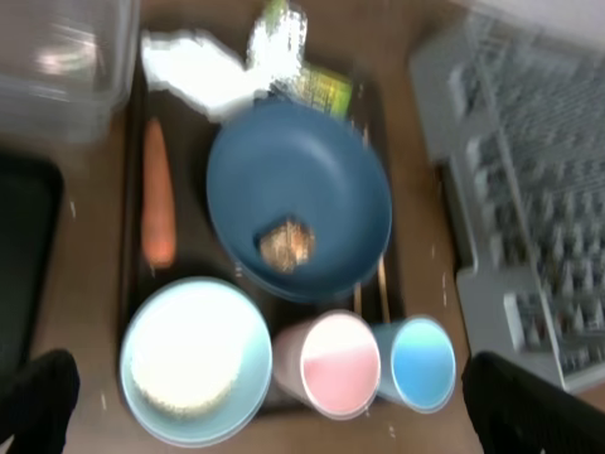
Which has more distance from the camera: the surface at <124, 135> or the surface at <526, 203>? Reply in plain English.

The surface at <526, 203> is the more distant one.

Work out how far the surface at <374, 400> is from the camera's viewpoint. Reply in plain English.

Roughly 0.439 m from the viewpoint.

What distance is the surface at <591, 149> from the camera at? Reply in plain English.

About 0.725 m.

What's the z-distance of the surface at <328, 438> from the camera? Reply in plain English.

0.403 m, roughly.

